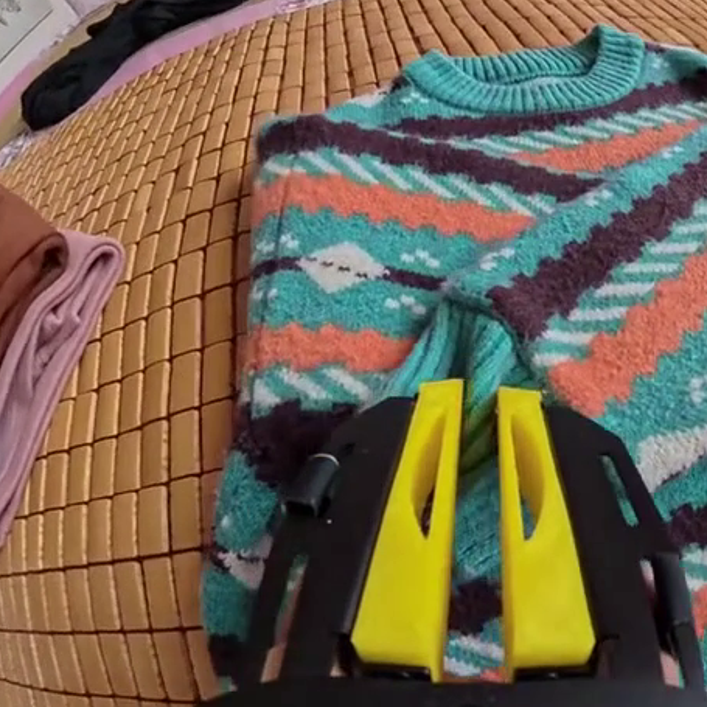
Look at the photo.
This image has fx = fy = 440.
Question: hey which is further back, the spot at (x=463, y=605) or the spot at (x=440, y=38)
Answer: spot at (x=440, y=38)

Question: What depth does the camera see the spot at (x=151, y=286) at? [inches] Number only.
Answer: 11.4

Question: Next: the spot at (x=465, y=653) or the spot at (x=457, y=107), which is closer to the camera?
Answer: spot at (x=465, y=653)

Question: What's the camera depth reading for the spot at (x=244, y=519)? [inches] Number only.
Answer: 6.6

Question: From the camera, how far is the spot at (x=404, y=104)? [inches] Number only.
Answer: 10.8

